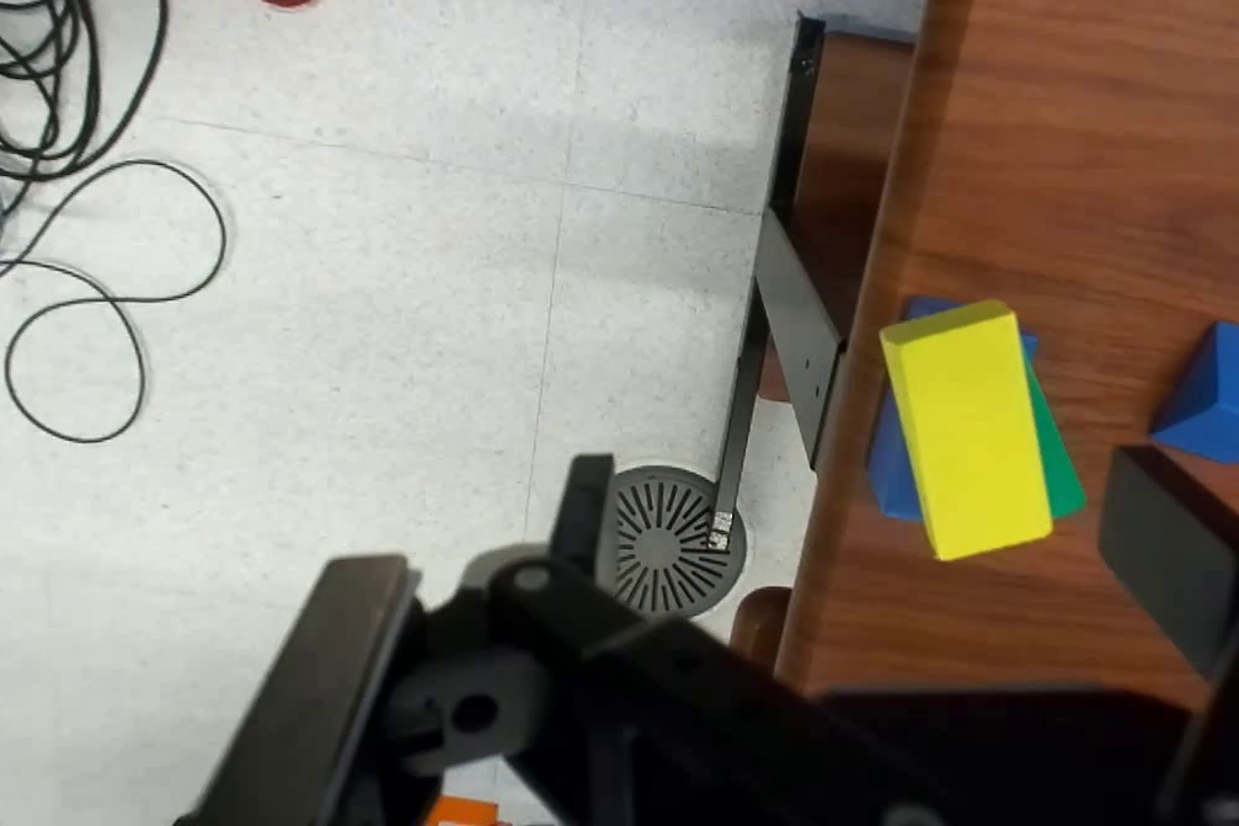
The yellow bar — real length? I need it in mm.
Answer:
59
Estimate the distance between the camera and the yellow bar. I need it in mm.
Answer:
208
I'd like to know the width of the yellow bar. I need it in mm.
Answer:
30
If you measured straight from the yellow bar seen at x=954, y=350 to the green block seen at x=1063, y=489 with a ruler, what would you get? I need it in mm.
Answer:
54
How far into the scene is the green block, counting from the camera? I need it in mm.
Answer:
231
